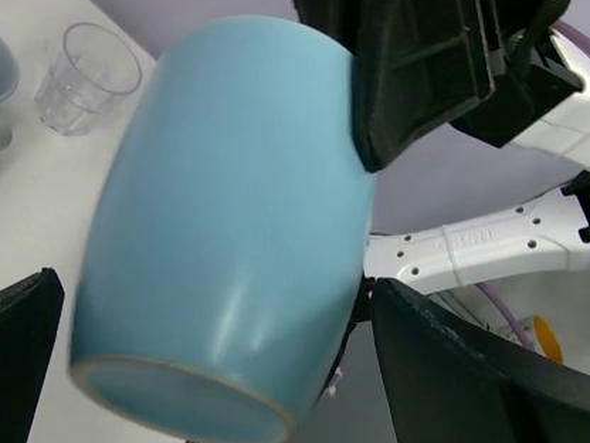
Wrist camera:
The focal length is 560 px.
[request] I need the width of the mug at x=224, y=259.
[reply] Best guess: 6.8 cm.
[request] In the real world, how long is the mug at x=224, y=259?
[reply] About 11.3 cm, I think.
[request] How far from the camera would you say the mug at x=224, y=259 is?
[reply] 11.9 cm.
